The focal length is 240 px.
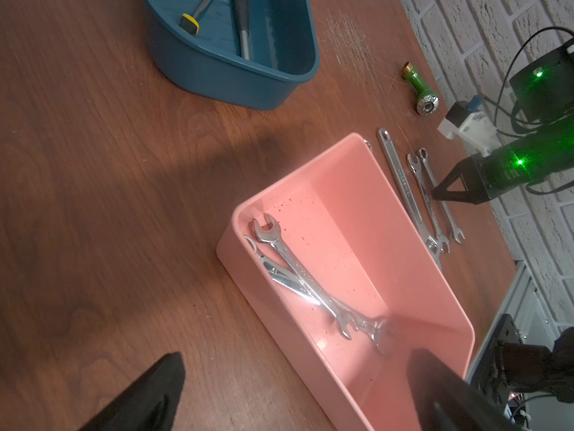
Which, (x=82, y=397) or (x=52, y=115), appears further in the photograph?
(x=52, y=115)

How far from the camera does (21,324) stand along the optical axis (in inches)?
6.01

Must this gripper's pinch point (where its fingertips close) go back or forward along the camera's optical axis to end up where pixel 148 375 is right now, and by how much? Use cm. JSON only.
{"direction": "back", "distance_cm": 1.7}

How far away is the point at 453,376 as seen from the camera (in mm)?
71

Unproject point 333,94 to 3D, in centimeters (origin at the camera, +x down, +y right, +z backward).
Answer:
(-16.6, 6.9, -35.1)

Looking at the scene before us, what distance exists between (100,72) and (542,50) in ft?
2.47

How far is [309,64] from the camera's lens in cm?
24.9

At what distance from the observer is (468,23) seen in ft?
1.75

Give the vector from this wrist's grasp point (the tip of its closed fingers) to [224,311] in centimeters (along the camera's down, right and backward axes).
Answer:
(2.5, -5.8, -11.1)

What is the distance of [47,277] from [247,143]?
184 mm

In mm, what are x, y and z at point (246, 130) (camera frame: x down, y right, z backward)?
(-85, -42, -263)

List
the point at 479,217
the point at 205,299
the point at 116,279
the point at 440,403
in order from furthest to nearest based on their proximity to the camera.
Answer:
the point at 479,217
the point at 205,299
the point at 116,279
the point at 440,403

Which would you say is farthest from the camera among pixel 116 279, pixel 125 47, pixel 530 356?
pixel 530 356

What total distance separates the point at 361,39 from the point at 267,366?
0.50m

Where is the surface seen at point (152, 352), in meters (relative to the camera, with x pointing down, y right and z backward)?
(0.092, -0.096, -0.177)

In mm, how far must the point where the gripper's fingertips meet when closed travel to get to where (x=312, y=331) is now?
156

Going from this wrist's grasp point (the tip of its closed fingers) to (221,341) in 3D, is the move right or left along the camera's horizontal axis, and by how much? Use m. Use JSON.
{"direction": "left", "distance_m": 0.058}

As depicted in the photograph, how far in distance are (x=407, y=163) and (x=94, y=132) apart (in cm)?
41.2

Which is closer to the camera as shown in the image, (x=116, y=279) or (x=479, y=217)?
(x=116, y=279)

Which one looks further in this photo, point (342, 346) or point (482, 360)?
point (482, 360)

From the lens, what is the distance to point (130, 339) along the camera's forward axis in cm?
17.4

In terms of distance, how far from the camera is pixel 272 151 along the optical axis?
27.2 centimetres

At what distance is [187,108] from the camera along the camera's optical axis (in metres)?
0.24

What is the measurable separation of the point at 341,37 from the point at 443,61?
1.206 ft

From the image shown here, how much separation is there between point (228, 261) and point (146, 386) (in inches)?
4.81

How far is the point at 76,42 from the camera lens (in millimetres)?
206

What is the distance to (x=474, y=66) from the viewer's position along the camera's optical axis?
1.805ft
